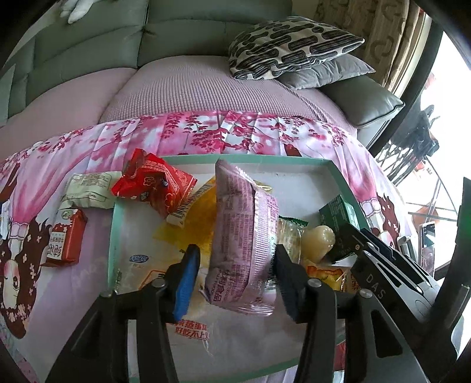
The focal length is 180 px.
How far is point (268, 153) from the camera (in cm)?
27.3
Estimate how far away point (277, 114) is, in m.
0.366
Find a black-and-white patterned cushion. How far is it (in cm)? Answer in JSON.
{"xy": [254, 48], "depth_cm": 37.7}
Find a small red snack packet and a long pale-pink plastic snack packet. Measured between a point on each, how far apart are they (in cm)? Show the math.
Small red snack packet: pixel (149, 180), depth ≈ 15.6 cm
Long pale-pink plastic snack packet: pixel (239, 282), depth ≈ 9.3 cm
Offset across the image ≈ 10.5 cm
Depth offset = 15.6 - 9.3 = 6.3 cm
Distance = √(offset across the image² + depth offset²) = √(10.5² + 6.3²) = 12.2 cm
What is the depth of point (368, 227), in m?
0.192
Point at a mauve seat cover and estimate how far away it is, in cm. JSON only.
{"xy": [180, 83], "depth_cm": 37.1}
